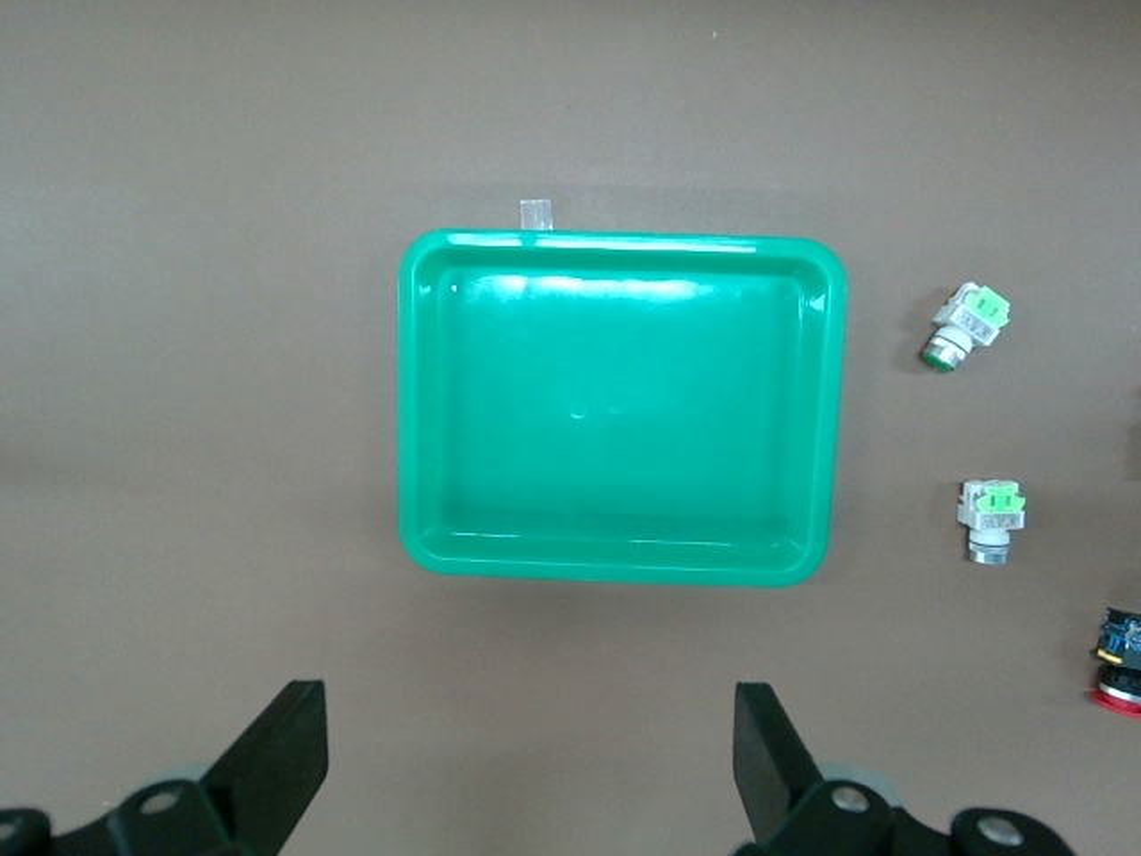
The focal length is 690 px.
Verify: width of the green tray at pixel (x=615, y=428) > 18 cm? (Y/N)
Y
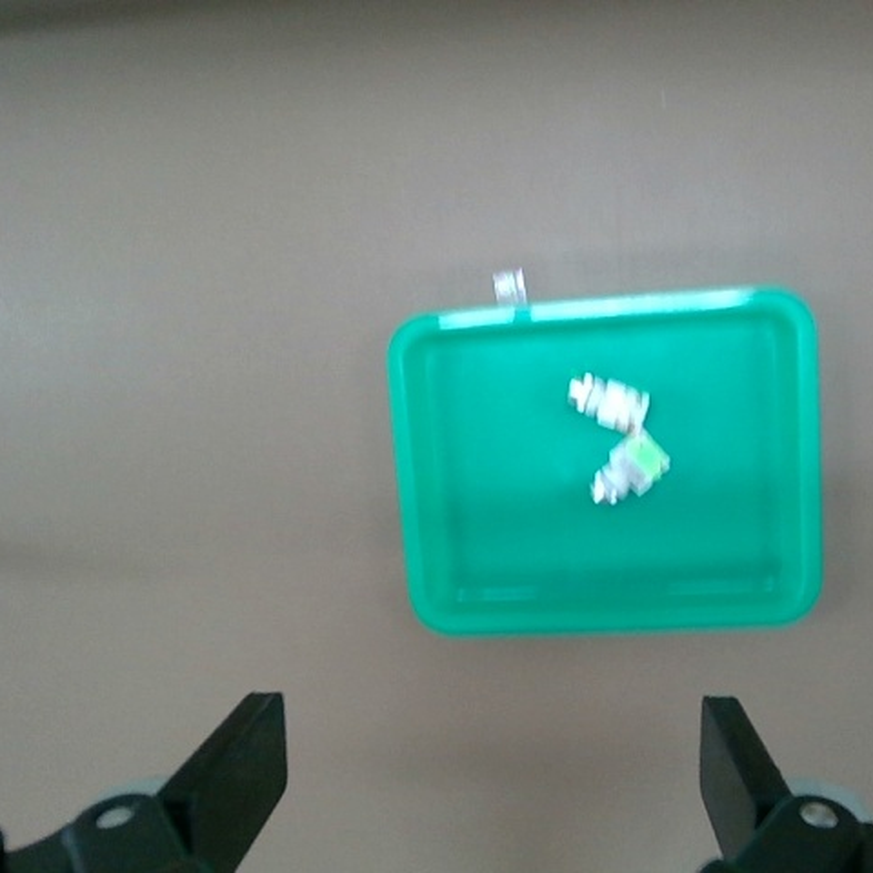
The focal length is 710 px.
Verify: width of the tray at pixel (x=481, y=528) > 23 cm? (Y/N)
Y
